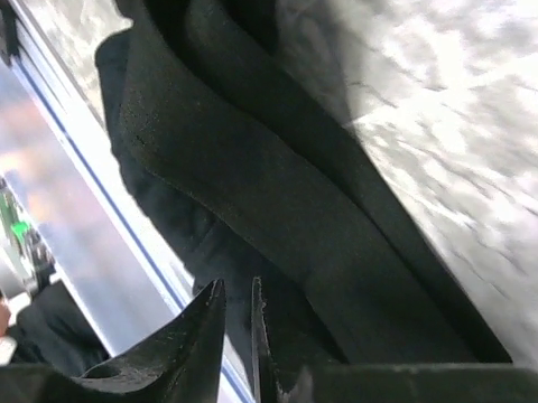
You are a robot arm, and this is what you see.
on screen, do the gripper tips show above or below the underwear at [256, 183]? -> below
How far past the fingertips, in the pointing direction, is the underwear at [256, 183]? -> 3.0 centimetres
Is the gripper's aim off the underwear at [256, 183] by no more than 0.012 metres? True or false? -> false
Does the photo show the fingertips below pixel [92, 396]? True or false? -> false
